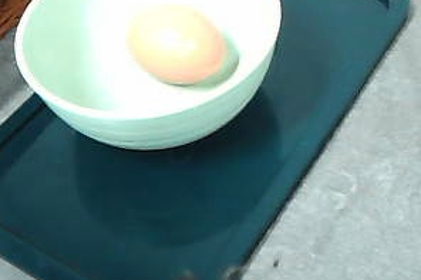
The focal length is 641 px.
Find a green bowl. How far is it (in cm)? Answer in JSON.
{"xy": [94, 78], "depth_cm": 36.1}
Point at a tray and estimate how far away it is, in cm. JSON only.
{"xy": [165, 211], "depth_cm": 32.1}
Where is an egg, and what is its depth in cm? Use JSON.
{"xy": [178, 46], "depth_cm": 34.3}
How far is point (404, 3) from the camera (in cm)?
39.0
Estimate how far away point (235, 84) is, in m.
0.293
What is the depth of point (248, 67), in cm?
30.0
